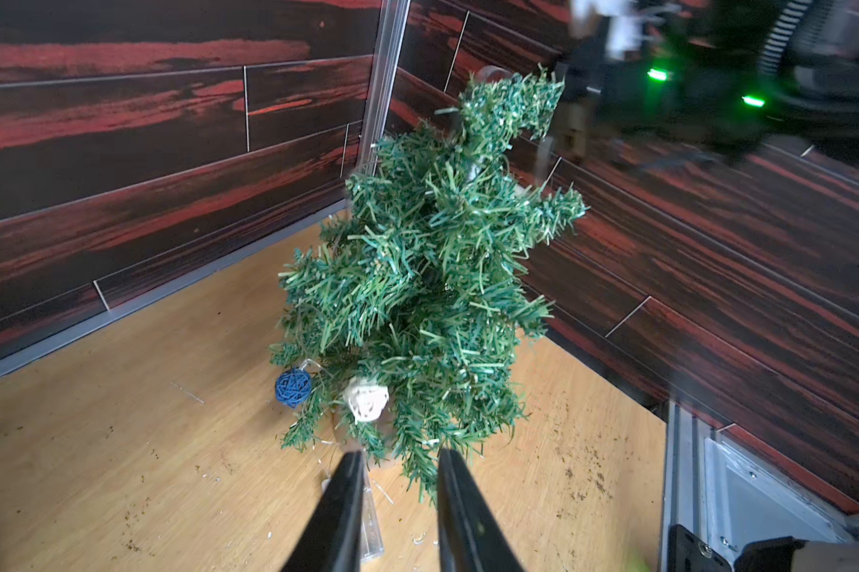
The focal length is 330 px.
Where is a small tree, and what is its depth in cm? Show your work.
Position in the image: (428, 287)
Endpoints: (369, 457), (481, 81)
Size in pixels = sqrt((481 - 369)^2 + (457 - 81)^2) = 392 px
Physical size: about 26.4 cm
Depth = focal length * physical size / size in pixels = 330 * 26.4 / 392 = 22.2 cm
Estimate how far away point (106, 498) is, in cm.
32.0
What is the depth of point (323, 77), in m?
0.535
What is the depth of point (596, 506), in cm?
43.4
